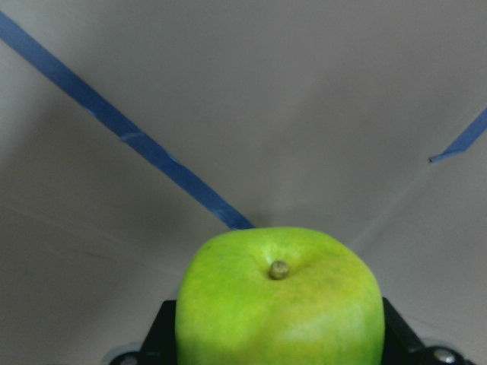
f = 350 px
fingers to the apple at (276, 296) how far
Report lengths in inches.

1.7 in

